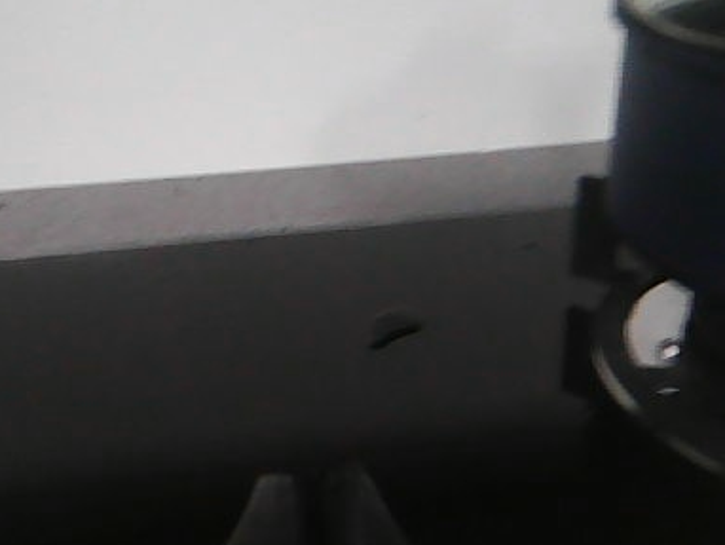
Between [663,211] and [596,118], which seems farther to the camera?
[596,118]

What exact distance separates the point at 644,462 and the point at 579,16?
0.325m

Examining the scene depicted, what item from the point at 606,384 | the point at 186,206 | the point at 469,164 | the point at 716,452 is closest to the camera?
the point at 716,452

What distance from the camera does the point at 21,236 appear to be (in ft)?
1.641

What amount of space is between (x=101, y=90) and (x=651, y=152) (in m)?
0.346

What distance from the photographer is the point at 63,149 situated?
562mm

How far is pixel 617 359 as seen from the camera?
386 millimetres

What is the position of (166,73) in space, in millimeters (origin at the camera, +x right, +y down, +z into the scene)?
(-116, -118, 548)

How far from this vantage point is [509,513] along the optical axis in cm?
32.2

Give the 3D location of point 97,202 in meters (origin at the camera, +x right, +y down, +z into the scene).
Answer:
(-0.154, -0.041, 0.537)

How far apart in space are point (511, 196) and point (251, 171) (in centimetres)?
15.8

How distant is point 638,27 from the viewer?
0.313 m

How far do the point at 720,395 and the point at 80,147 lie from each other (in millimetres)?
387

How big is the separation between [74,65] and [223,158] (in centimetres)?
10.2

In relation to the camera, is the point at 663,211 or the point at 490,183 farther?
the point at 490,183

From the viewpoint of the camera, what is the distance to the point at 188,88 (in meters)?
0.555

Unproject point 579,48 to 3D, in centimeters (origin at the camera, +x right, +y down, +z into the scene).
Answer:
(13.4, -13.8, 58.8)

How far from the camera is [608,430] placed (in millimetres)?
358

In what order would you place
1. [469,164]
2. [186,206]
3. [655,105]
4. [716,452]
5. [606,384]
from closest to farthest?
[655,105], [716,452], [606,384], [186,206], [469,164]

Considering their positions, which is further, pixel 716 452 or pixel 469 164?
pixel 469 164

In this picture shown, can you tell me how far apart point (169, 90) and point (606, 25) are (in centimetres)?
26.8

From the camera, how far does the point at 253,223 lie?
513mm

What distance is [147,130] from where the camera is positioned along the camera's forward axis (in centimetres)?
56.4
